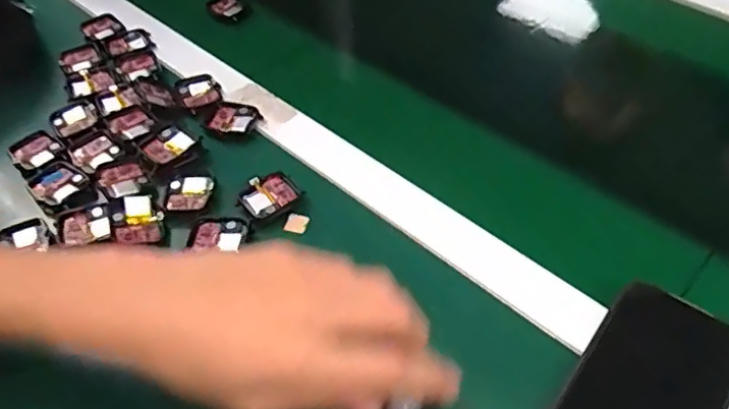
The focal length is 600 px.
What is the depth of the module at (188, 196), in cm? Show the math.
Opposite edges: (165, 193), (212, 193)
True size ≈ 3.7 cm
Size in the image = 212 - 165 = 47 px
Depth = focal length * true size / size in the image = 600 * 3.7 / 47 = 47.2 cm
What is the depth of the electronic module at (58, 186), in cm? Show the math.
Opposite edges: (35, 201), (79, 169)
True size ≈ 4.4 cm
Size in the image = sqrt((79 - 35)^2 + (201 - 169)^2) = 54 px
Depth = focal length * true size / size in the image = 600 * 4.4 / 54 = 48.9 cm
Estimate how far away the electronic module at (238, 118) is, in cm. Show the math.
Opposite edges: (210, 113), (262, 119)
True size ≈ 4.5 cm
Size in the image = sqrt((262 - 210)^2 + (119 - 113)^2) = 52 px
Depth = focal length * true size / size in the image = 600 * 4.5 / 52 = 51.9 cm
